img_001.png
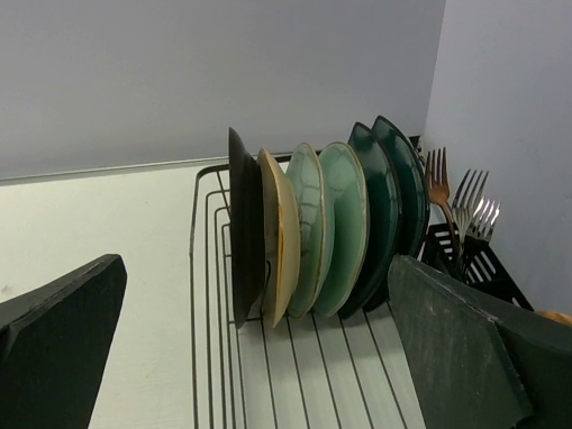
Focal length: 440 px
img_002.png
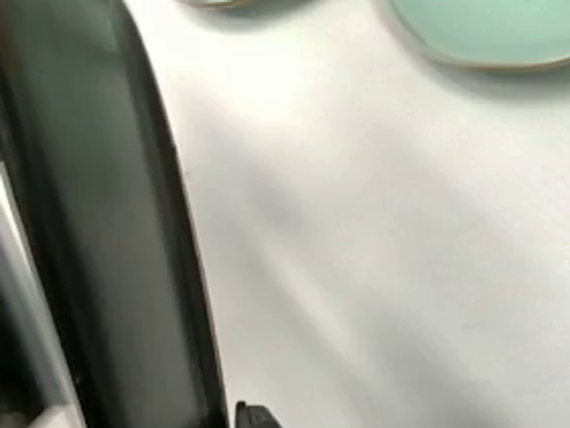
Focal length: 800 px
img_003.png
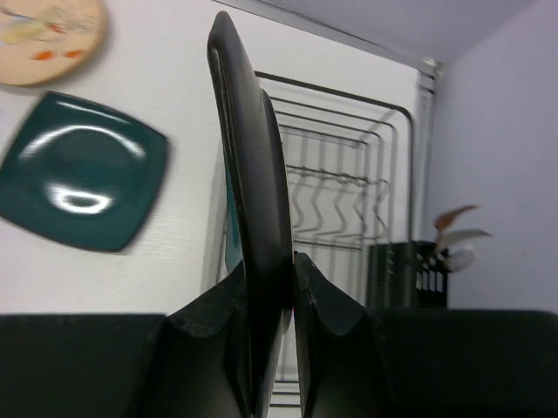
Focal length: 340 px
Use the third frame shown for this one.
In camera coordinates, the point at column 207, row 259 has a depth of 0.480 meters.
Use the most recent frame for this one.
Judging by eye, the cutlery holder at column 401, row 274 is 0.468 meters from the camera.
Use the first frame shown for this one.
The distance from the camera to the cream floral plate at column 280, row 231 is 0.406 meters.
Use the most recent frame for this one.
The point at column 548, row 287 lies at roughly 0.405 meters from the camera.
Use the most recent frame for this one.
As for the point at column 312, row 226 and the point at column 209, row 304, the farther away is the point at column 312, row 226.
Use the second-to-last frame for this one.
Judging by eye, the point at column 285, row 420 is 0.379 meters from the camera.
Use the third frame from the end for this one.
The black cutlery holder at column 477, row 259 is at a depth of 0.469 meters.
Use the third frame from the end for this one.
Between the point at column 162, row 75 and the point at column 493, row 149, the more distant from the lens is the point at column 162, row 75.
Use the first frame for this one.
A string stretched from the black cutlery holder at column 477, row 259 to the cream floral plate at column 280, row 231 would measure 0.212 meters.
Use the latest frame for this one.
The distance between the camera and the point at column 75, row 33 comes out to 0.478 meters.
